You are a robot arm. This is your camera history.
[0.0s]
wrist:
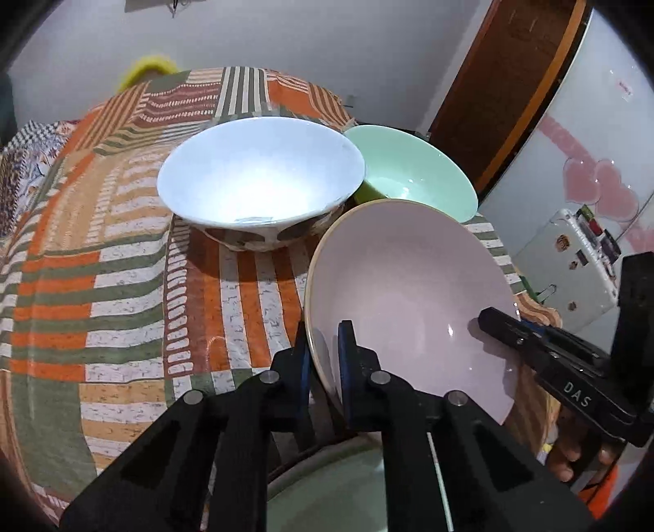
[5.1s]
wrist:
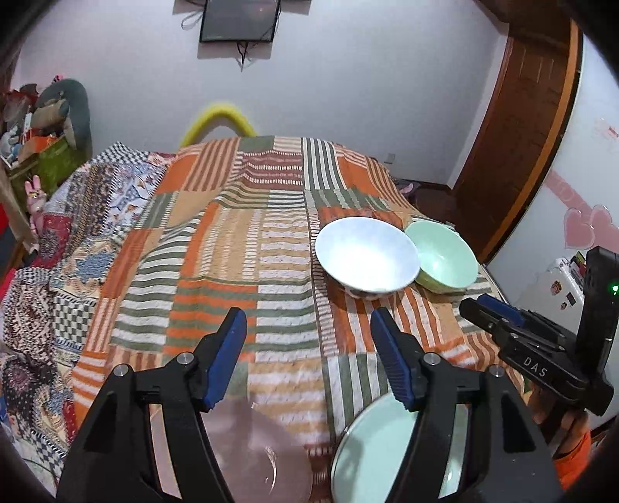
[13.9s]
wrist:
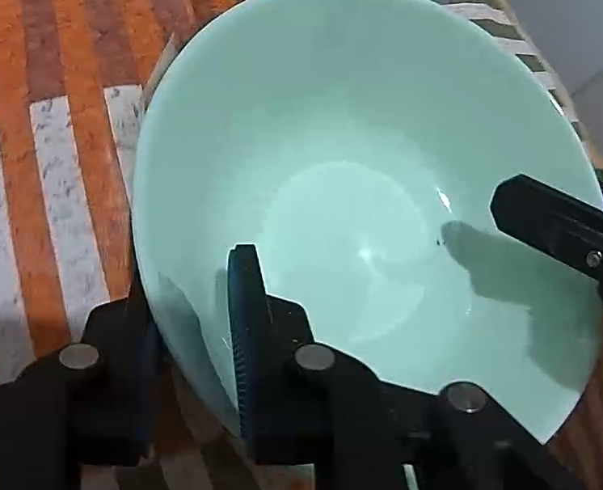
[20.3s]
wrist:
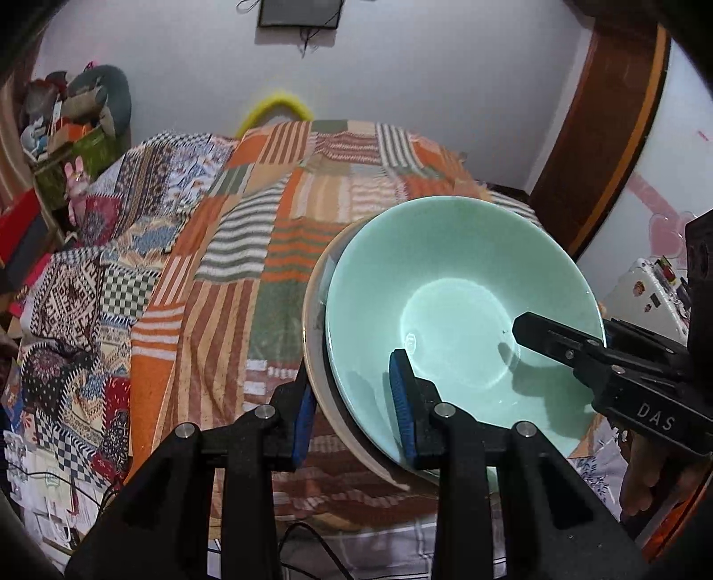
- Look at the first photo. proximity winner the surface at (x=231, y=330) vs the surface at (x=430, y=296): the surface at (x=231, y=330)
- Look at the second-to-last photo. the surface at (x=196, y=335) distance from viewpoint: 10.5 centimetres
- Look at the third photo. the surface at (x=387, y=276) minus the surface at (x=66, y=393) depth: 9.6 centimetres
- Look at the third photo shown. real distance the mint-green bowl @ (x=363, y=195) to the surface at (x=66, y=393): 12.1 centimetres
